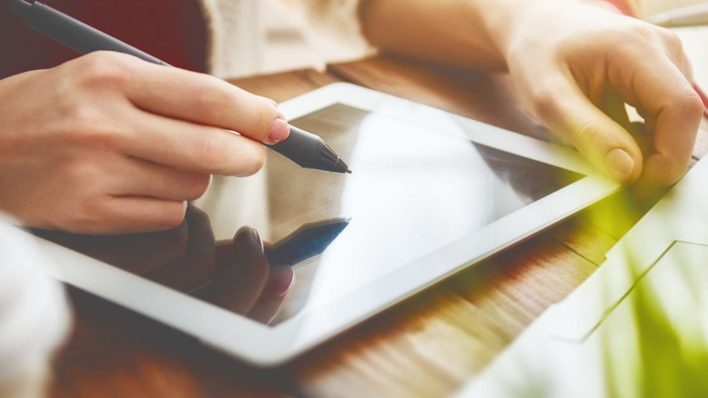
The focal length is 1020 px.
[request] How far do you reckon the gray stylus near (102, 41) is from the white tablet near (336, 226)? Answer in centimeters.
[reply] Around 13.4 centimeters, point to point.
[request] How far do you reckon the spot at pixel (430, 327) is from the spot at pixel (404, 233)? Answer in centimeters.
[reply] Around 5.1 centimeters, point to point.
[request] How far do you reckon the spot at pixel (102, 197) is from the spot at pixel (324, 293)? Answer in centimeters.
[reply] Around 9.6 centimeters, point to point.
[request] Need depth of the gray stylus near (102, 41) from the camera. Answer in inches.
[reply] It's 16.7 inches away.
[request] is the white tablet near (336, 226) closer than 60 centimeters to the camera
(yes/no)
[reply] Yes.
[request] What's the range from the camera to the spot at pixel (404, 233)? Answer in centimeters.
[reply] I'd estimate 37.6 centimeters.
